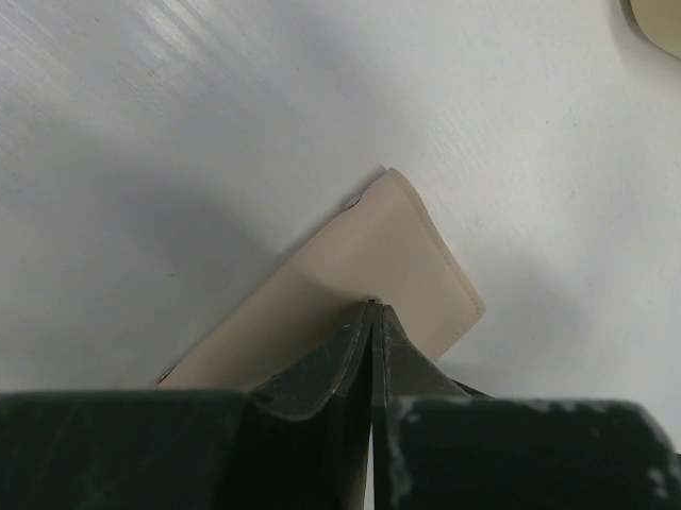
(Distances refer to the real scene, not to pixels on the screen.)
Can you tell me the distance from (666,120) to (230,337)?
0.21 meters

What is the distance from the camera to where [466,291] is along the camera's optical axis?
0.18 meters

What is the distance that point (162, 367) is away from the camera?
0.14m

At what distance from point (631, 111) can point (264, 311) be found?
0.17m

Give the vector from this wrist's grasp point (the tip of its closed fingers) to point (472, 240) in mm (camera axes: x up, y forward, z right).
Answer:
(24, 24, 39)

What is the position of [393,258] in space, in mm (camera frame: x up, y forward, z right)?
(-1, 157, 18)

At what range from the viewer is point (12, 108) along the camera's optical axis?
100 millimetres

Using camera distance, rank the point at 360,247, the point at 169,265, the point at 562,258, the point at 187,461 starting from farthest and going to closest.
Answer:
the point at 562,258, the point at 360,247, the point at 169,265, the point at 187,461

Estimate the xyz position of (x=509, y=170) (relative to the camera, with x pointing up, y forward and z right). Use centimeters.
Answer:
(3.2, 16.7, 6.3)

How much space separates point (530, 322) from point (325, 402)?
0.17 metres

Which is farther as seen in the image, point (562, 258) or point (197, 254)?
point (562, 258)

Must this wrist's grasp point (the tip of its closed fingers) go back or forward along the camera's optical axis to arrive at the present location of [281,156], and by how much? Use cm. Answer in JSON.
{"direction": "back", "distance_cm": 2.1}

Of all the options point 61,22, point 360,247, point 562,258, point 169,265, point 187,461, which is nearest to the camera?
point 187,461

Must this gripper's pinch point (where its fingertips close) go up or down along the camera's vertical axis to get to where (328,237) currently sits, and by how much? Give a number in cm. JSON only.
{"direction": "up", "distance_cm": 2.4}

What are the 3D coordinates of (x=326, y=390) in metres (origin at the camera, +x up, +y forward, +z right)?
(-0.023, 0.079, -0.002)

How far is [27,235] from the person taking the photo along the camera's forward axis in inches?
4.33

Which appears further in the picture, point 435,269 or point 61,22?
point 435,269

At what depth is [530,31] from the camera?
0.477 feet

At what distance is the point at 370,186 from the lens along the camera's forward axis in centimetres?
14.3

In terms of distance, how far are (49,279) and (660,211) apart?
0.26m

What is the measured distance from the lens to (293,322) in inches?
5.86

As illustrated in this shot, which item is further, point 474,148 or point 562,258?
point 562,258

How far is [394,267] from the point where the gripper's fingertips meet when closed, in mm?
19

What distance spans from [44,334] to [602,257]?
22.9 centimetres

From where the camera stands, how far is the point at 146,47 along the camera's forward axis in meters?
0.10

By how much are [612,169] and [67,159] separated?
0.20m

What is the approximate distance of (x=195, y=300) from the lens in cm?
13.4
